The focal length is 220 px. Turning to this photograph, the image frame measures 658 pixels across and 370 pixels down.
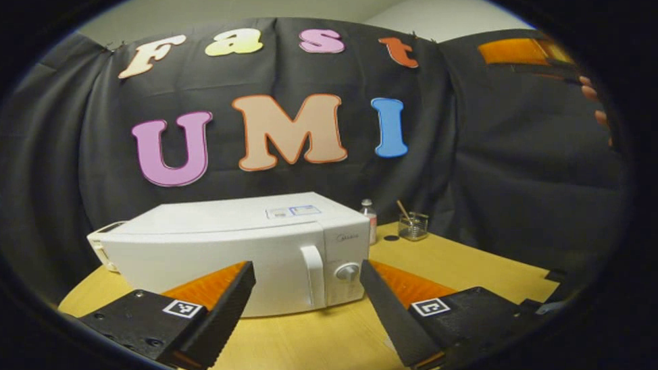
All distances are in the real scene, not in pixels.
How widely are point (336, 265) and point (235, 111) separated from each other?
0.582 meters

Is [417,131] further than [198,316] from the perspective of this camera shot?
Yes

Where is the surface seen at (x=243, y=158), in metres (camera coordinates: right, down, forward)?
(-0.266, -0.096, 0.632)

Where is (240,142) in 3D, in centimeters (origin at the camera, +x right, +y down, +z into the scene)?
(-27.5, -15.1, 62.0)

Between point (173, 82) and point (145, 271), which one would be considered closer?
point (145, 271)

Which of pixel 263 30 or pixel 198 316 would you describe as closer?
pixel 198 316

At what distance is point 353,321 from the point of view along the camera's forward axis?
285 mm

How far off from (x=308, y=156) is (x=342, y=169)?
0.132 metres

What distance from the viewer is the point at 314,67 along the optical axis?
0.640 metres

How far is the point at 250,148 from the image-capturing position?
0.632 m

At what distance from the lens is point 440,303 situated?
70 millimetres

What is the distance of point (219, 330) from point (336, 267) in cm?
25.7

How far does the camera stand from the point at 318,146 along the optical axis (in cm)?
70.2

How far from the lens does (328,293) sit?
308 millimetres

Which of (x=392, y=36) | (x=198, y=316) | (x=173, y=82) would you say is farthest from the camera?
(x=392, y=36)

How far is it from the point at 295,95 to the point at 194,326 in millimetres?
712

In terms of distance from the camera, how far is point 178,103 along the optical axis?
20.53 inches

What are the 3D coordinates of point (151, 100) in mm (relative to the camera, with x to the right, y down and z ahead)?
(-578, -328, 479)

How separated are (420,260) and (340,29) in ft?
3.176

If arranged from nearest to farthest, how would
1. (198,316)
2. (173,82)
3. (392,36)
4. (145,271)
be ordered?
(198,316) < (145,271) < (173,82) < (392,36)

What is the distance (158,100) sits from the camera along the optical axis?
490mm

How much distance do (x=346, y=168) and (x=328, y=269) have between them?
19.88 inches

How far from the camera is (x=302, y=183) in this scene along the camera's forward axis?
0.711 metres
